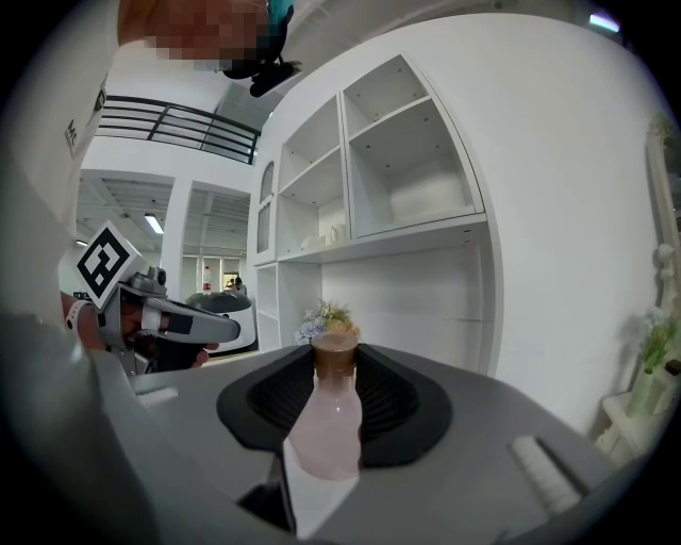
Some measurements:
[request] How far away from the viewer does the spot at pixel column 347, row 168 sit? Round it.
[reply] About 40 cm.
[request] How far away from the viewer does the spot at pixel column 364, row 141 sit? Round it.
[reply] About 40 cm.
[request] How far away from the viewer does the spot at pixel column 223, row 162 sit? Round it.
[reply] About 154 cm.
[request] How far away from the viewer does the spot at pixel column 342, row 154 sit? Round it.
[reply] About 42 cm.
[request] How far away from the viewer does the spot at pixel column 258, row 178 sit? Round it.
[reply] About 167 cm.
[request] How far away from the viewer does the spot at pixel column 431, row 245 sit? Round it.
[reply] About 42 cm.
